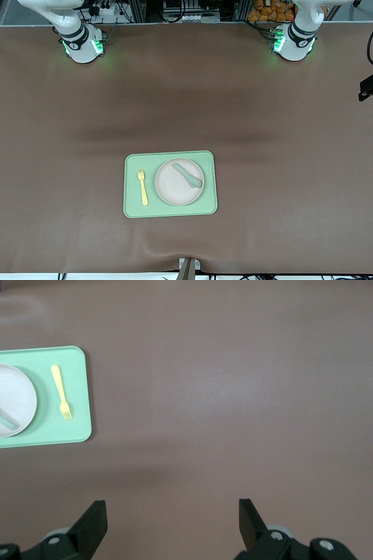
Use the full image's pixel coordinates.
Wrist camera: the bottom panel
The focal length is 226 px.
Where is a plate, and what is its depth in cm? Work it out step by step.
Location: (15, 400)
Edge pixels: (18, 369), (18, 433)
Span in pixels = 433 - 369 = 64 px
Physical span ≈ 17.4 cm
Depth = focal length × physical span / span in pixels = 226 × 17.4 / 64 = 61.4 cm
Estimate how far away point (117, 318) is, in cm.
62.2
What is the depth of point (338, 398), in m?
0.64
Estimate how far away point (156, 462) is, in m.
0.64
